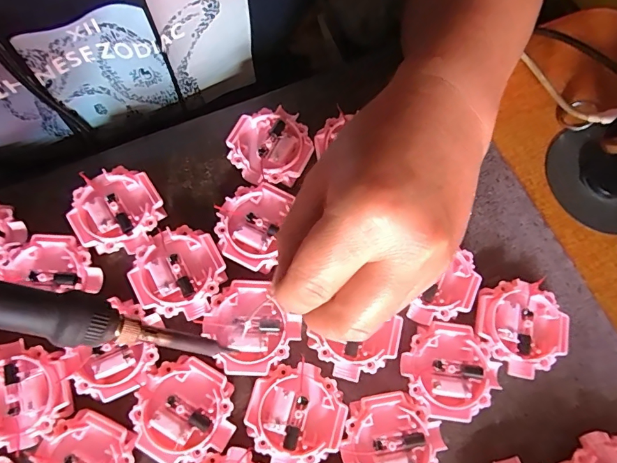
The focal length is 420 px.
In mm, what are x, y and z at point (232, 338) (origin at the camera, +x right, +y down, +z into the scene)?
(-42, 60, 231)

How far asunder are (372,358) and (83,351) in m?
0.164

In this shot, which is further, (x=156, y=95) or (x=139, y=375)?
(x=156, y=95)

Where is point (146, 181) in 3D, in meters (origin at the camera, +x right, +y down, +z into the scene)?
(-0.100, -0.031, 0.257)

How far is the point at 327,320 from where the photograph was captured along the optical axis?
0.594 ft

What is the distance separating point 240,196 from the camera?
25.8 centimetres

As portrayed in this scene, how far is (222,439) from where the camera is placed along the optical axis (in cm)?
22.3

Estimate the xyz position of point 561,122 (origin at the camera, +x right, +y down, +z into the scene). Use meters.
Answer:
(0.185, -0.079, 0.313)

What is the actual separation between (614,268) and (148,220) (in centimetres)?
30.5

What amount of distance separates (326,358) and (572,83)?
0.913 feet

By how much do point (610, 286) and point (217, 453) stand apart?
26.7cm

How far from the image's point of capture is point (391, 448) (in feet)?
0.734

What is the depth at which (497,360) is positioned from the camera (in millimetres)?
244

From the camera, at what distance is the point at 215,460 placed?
0.217 metres

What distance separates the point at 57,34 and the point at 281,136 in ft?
0.457

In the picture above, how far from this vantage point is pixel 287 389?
0.744 ft

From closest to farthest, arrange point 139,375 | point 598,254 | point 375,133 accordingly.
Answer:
point 375,133 → point 139,375 → point 598,254

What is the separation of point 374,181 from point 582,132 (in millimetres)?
237

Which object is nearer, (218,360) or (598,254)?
(218,360)

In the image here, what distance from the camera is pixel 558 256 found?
279mm

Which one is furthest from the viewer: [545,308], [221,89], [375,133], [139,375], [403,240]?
[221,89]

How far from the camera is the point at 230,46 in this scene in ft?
0.999
